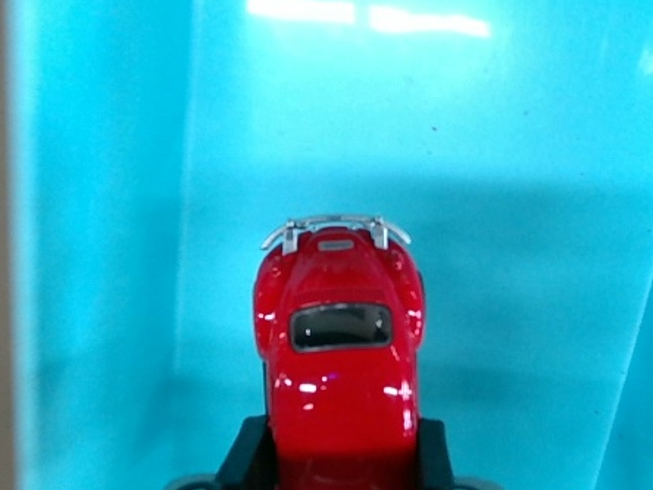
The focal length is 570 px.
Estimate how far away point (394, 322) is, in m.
0.138
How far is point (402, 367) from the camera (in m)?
0.136
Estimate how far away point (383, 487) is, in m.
0.137
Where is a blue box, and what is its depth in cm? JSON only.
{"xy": [589, 90], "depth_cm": 23.6}
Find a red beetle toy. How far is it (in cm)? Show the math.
Position in the image: (337, 292)
Edge pixels: (266, 406), (416, 403)
Span in the image = sqrt((416 - 266)^2 + (406 - 403)^2) = 150 px
Physical span ≈ 3.6 cm
Depth = focal length * physical span / span in the image = 570 * 3.6 / 150 = 13.7 cm
